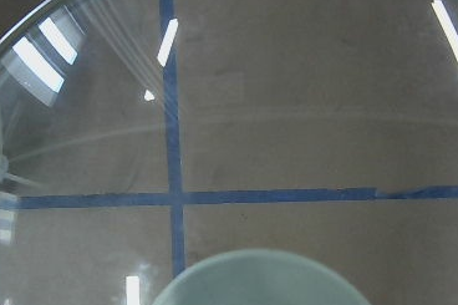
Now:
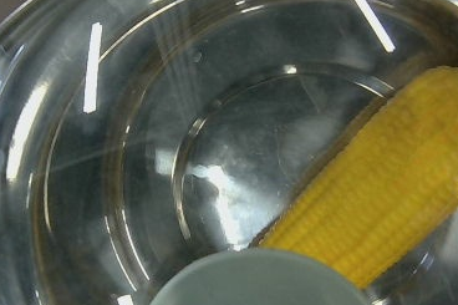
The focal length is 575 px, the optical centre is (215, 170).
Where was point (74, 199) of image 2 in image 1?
out of view
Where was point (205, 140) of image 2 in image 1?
out of view
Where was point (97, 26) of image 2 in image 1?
out of view
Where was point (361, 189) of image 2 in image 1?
out of view
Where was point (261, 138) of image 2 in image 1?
out of view
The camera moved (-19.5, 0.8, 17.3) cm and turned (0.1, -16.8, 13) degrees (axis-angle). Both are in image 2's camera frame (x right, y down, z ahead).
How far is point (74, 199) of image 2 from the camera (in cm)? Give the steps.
In image 1: out of view, so can't triangulate
Estimated depth ≈ 24.5 cm
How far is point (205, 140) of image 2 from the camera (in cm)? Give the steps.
In image 1: out of view, so can't triangulate
Estimated depth ≈ 28.1 cm
